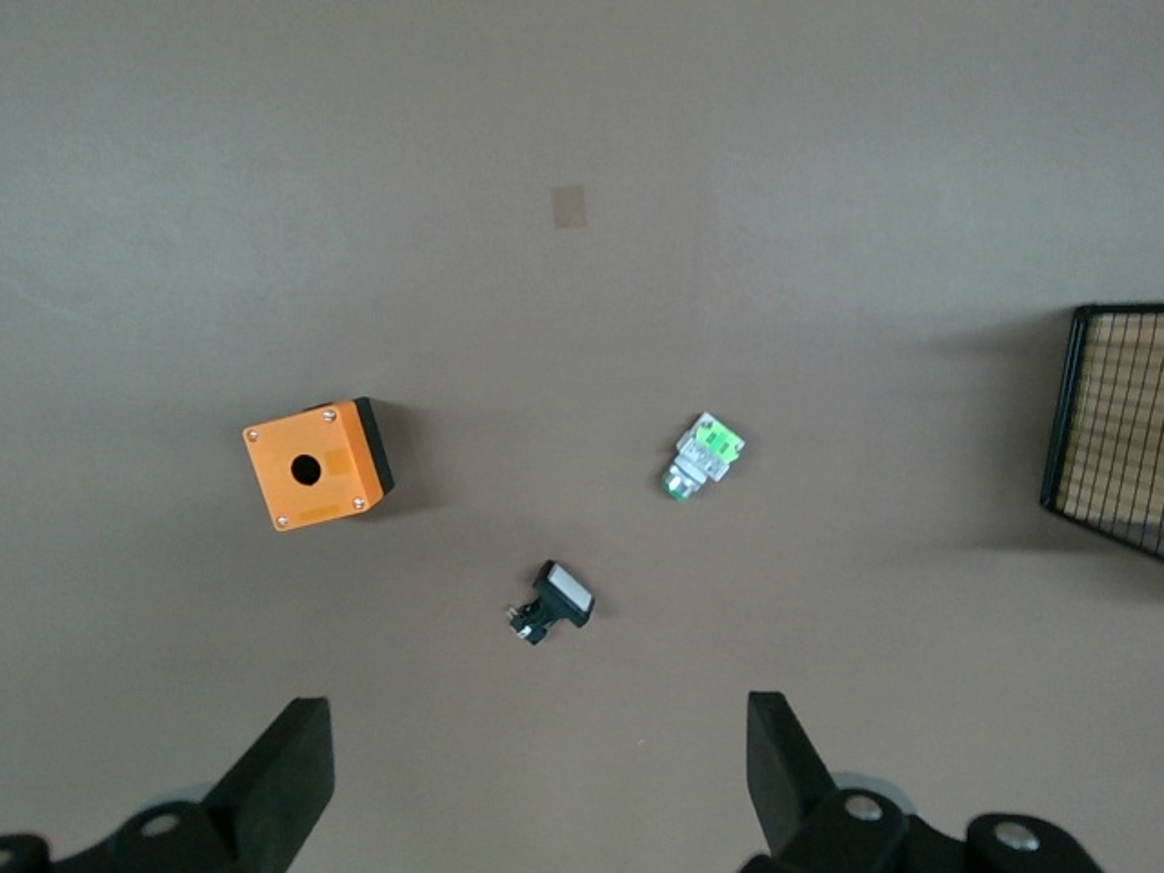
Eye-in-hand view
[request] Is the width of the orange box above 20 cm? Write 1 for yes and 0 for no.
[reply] 0
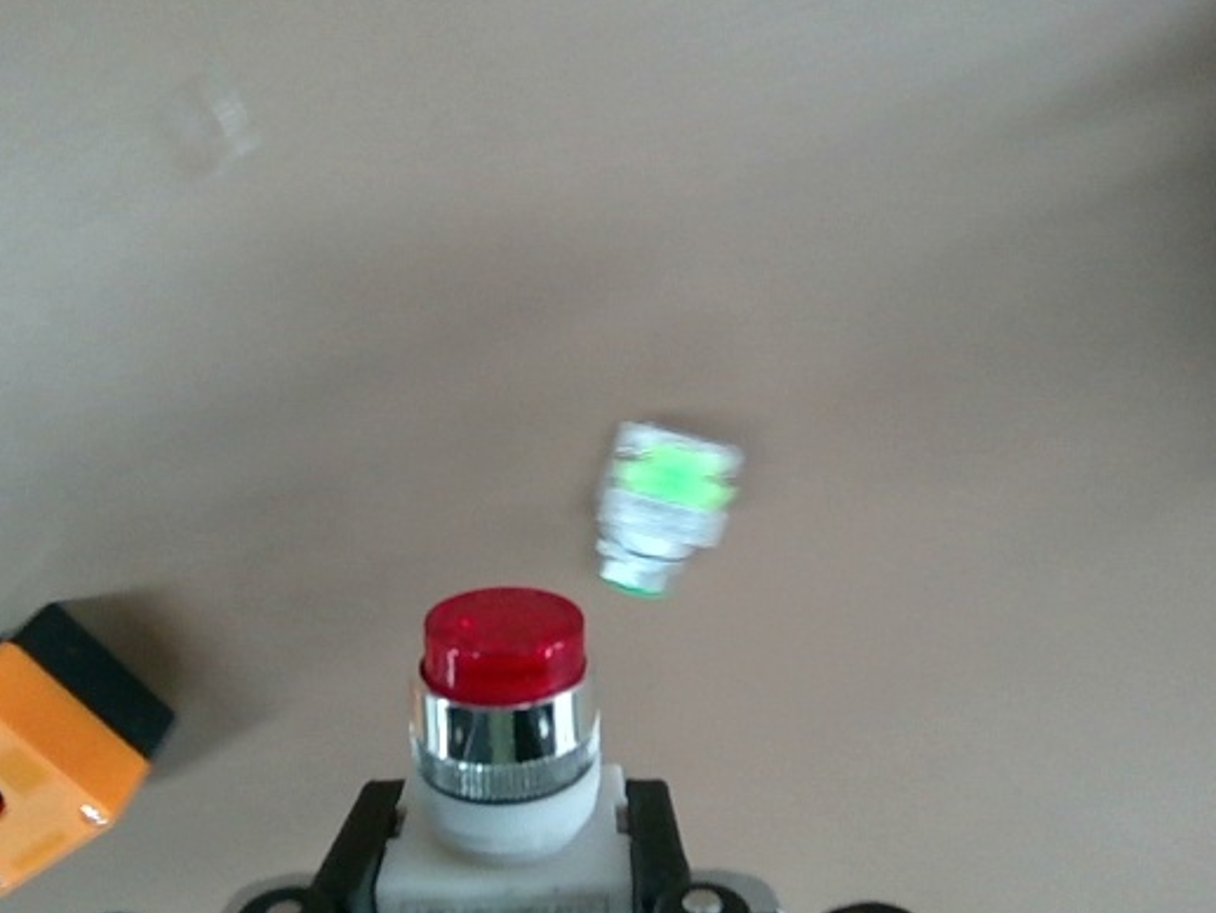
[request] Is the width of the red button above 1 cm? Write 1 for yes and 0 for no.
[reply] 1
